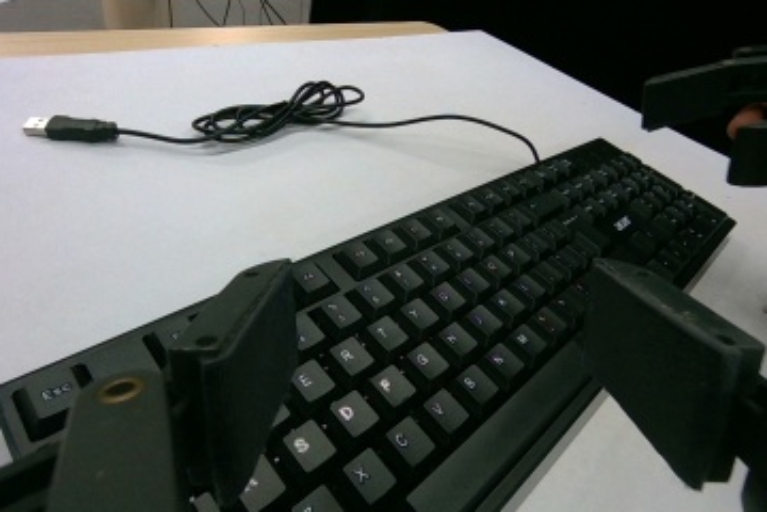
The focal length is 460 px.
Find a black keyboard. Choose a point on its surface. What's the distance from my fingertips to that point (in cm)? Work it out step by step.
Where the fingertips would meet: at (444, 286), depth ≈ 11.4 cm
Black keyboard: at (444, 389), depth ≈ 17.6 cm
Forward = object depth - fingertip depth = 17.6 - 11.4 = 6.2 cm
Right of the fingertips ≈ 0.5 cm
Down from the fingertips ≈ 4.3 cm
Total distance = √(forward² + right² + down²) = √(6.2² + 0.5² + 4.3²) = 7.6 cm
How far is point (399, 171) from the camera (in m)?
0.323
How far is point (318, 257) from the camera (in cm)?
21.3
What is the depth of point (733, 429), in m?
0.067
